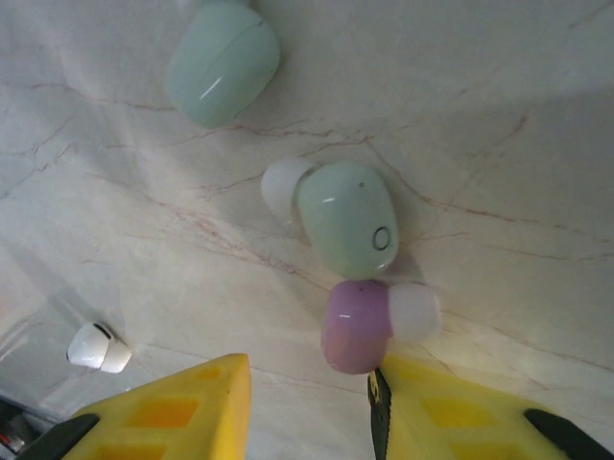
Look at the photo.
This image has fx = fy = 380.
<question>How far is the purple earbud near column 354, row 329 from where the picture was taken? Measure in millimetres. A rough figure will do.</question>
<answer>around 72 millimeters</answer>
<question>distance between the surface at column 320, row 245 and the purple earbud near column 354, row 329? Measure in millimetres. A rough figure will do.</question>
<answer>around 18 millimeters</answer>
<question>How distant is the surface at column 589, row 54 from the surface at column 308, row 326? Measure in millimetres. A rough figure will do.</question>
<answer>around 77 millimeters</answer>
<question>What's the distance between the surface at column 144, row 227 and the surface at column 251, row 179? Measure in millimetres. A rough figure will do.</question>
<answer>around 44 millimeters</answer>
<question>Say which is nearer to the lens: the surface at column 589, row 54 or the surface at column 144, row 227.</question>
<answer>the surface at column 589, row 54</answer>
